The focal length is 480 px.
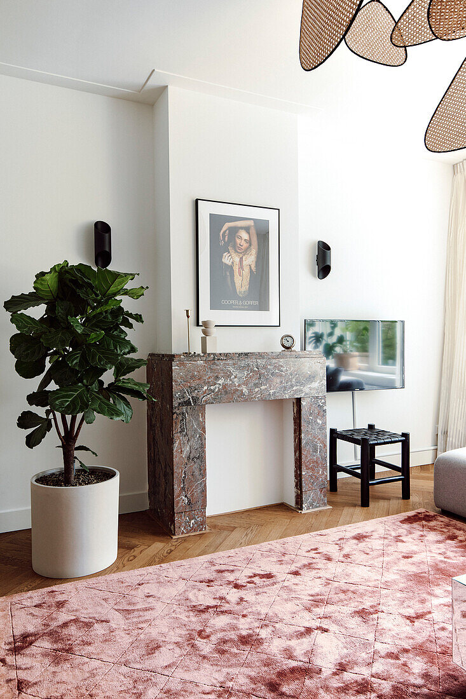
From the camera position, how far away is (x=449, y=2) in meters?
1.46

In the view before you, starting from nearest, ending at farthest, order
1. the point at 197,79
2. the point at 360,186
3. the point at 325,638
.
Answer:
1. the point at 325,638
2. the point at 197,79
3. the point at 360,186

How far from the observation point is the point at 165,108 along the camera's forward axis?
3.18 m

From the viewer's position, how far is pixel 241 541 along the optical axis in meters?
2.86

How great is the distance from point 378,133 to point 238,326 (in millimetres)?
2091

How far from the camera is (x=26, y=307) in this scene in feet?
8.09

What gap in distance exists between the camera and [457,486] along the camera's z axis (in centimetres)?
315

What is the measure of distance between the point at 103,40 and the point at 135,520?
2925mm

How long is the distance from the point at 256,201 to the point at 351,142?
1.34 metres

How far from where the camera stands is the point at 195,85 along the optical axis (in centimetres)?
314

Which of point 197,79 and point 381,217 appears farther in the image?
point 381,217

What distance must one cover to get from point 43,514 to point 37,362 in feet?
2.56

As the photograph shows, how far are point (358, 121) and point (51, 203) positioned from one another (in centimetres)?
240

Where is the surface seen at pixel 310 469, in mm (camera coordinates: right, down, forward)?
(545, 842, 3369)

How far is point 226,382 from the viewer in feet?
10.0

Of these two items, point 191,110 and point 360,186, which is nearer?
point 191,110

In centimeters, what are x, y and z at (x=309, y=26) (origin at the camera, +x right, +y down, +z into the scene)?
(26, -108, 160)

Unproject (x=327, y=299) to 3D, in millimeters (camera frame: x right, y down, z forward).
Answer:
(803, -423, 4066)

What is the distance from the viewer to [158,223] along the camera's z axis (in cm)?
338

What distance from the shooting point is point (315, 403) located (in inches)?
133

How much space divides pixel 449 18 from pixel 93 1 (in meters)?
1.73

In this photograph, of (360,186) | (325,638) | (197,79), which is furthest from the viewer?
(360,186)
